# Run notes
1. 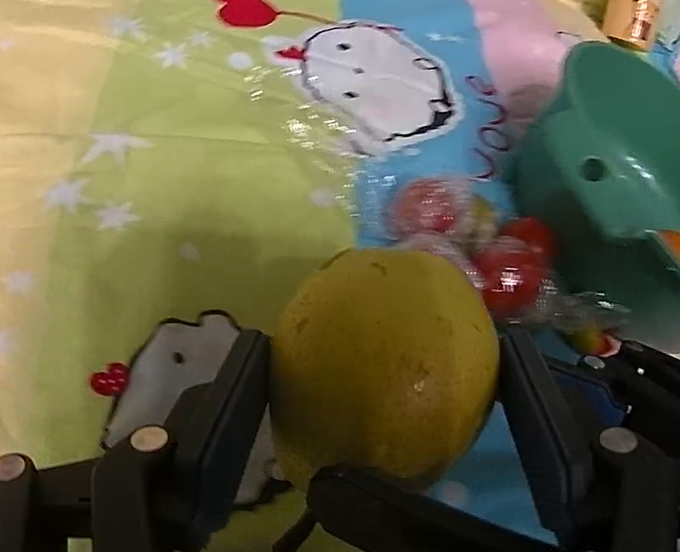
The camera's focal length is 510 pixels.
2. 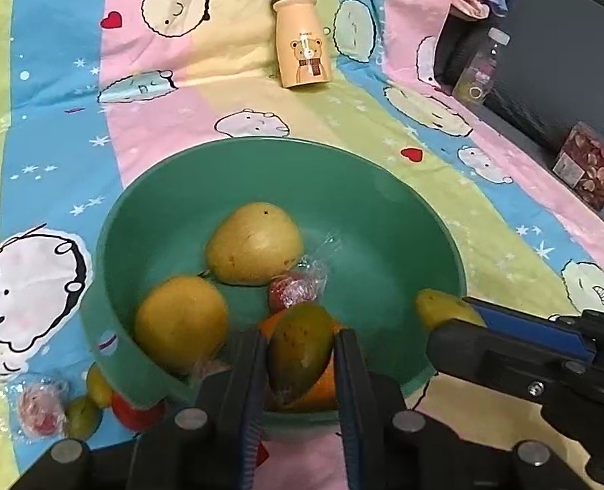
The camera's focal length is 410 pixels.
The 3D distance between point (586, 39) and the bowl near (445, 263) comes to 0.707 m.
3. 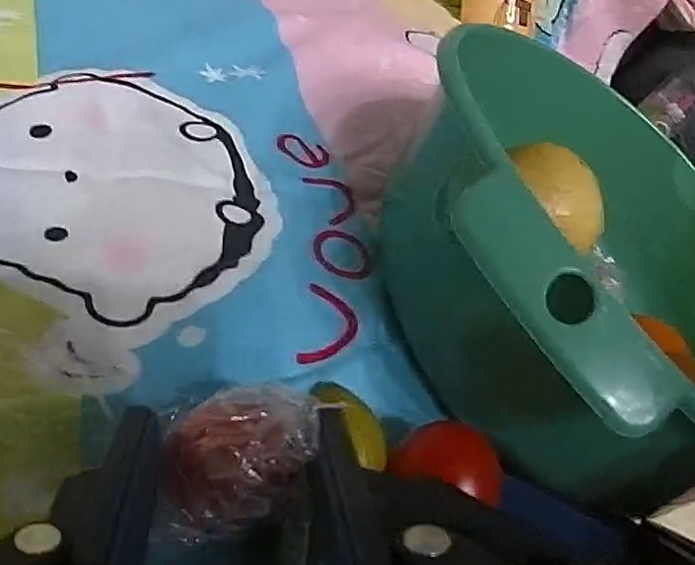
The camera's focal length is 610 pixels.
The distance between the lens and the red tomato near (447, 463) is 0.141 m.
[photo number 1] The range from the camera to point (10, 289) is 0.148 m.
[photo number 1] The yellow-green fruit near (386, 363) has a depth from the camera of 0.100 m.
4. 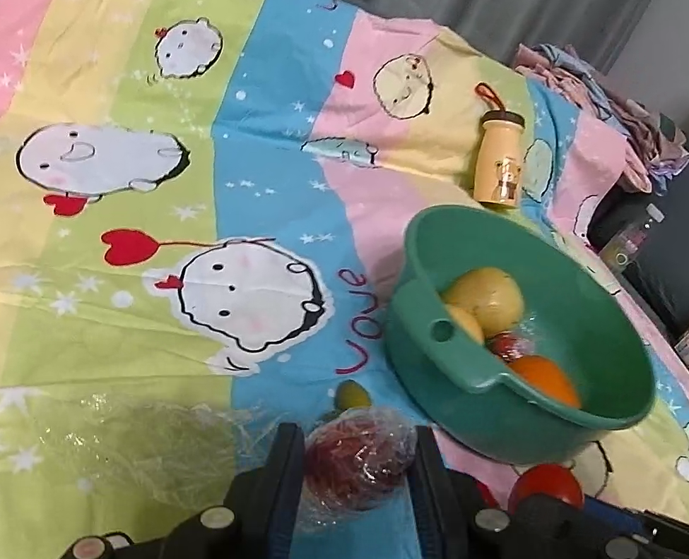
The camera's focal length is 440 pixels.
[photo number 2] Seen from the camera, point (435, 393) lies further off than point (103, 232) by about 0.045 m.
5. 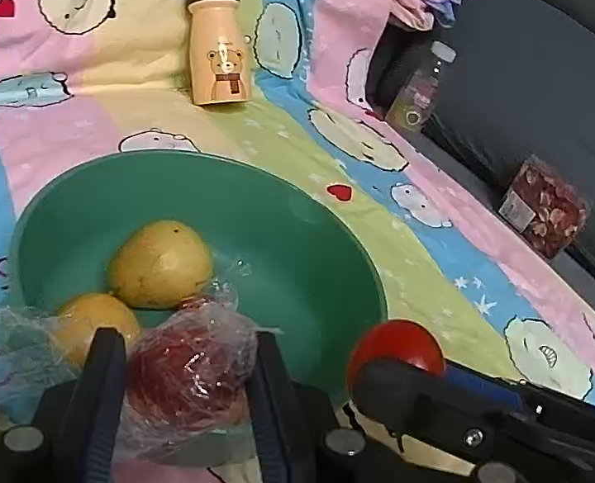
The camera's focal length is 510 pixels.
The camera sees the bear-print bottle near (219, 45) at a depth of 0.534 m.
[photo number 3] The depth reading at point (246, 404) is 0.121 m.
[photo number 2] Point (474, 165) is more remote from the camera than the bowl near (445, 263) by 0.264 m.
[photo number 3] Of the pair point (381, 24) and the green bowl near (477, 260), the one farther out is point (381, 24).
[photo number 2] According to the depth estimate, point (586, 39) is 0.585 m from the camera.
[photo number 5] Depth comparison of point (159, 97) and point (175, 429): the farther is point (159, 97).
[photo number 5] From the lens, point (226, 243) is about 0.353 m away.
